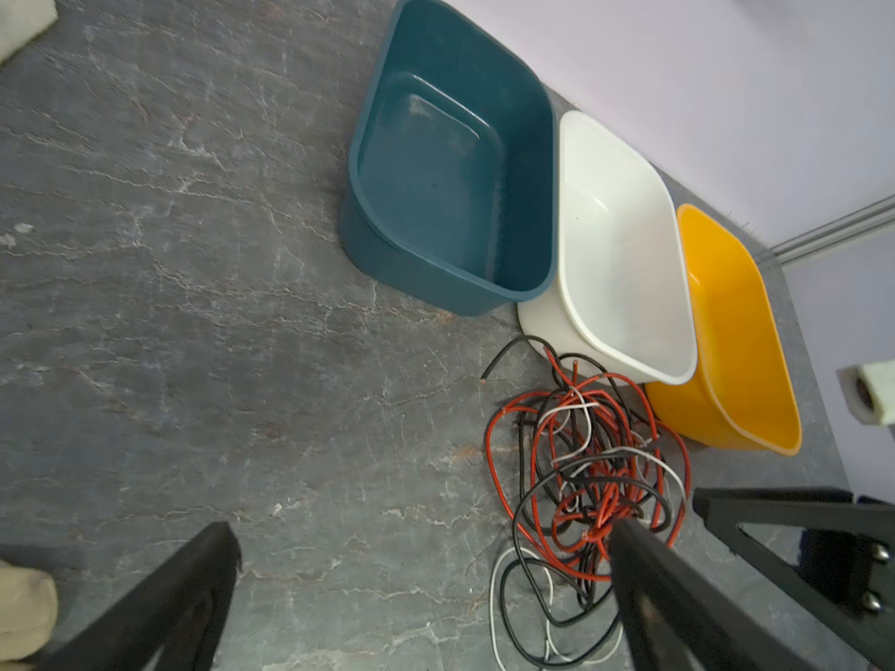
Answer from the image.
Input: Please report the distance between the lens and the white bin located at x=610, y=313. (in inches) A rough figure will do. Leave out the unit.
Output: 16
Input: Which way should the end effector shift to line up with the white bin located at x=610, y=313, left or right?
Output: right
